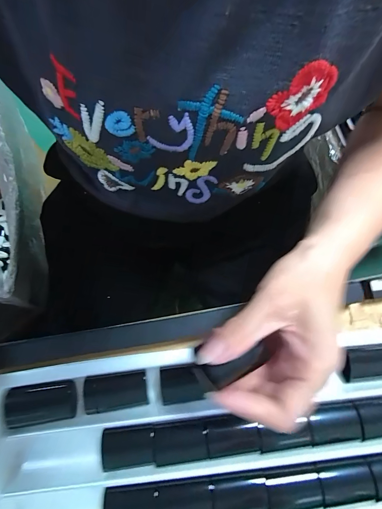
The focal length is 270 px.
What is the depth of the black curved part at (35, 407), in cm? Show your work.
Endpoints: (3, 410), (76, 398)
Actual size: about 7.0 cm
Size in pixels = sqrt((76 - 3)^2 + (410 - 398)^2) = 74 px
Distance from the camera = focal length * actual size / size in pixels = 270 * 7.0 / 74 = 25.5 cm
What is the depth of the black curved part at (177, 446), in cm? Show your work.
Endpoints: (153, 447), (205, 438)
Actual size: about 4.7 cm
Size in pixels = sqrt((205 - 153)^2 + (447 - 438)^2) = 53 px
Distance from the camera = focal length * actual size / size in pixels = 270 * 4.7 / 53 = 23.9 cm
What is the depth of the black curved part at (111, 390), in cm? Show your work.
Endpoints: (83, 396), (146, 388)
Actual size: about 6.0 cm
Size in pixels = sqrt((146 - 83)^2 + (396 - 388)^2) = 64 px
Distance from the camera = focal length * actual size / size in pixels = 270 * 6.0 / 64 = 25.3 cm
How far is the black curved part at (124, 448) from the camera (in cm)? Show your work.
Endpoints: (101, 448), (153, 448)
Actual size: about 4.6 cm
Size in pixels = 153 - 101 = 52 px
Distance from the camera = focal length * actual size / size in pixels = 270 * 4.6 / 52 = 23.9 cm
